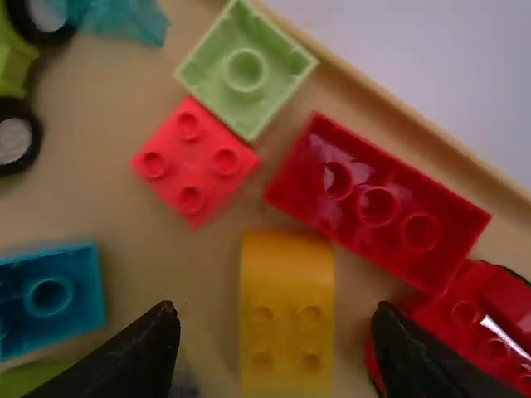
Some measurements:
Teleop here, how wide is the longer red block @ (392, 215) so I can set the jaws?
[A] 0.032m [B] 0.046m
[A] 0.032m
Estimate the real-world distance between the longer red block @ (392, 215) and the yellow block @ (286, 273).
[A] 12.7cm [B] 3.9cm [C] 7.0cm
[B] 3.9cm
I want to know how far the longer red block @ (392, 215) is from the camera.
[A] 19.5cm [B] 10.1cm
[B] 10.1cm
